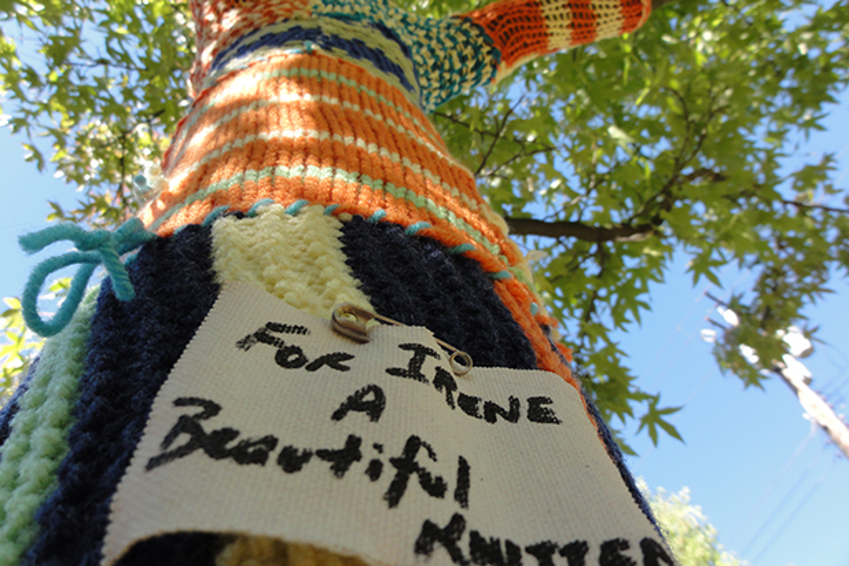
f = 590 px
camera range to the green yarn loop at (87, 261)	211 mm
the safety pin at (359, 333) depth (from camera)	209 mm
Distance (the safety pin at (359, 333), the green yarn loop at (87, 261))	100 mm
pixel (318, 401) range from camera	181 mm
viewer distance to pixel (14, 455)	184 mm
